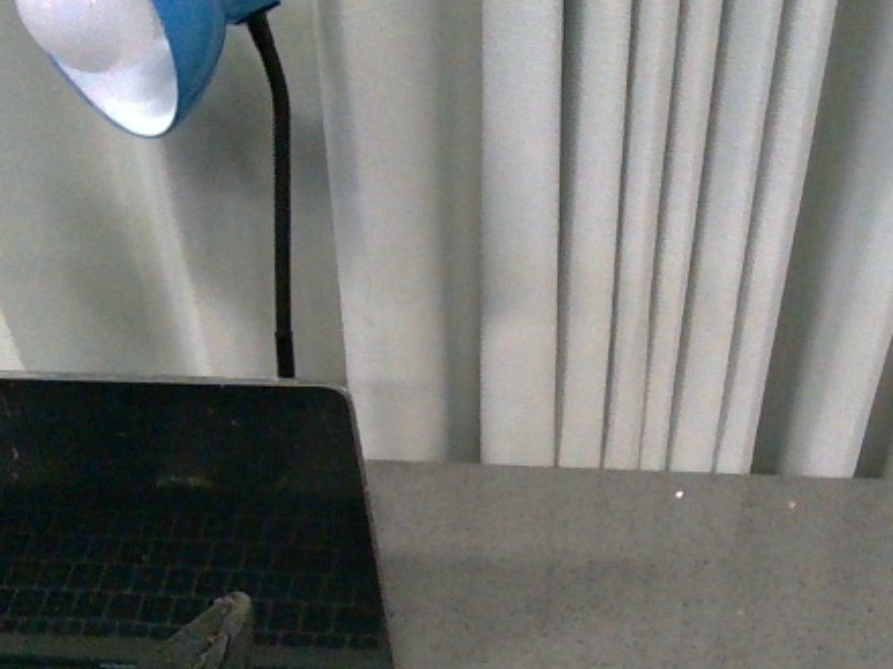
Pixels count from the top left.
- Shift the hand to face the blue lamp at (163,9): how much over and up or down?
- 0.15 meters left; 0.06 meters up.
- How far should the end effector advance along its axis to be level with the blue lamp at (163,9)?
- Roughly 0.31 meters.
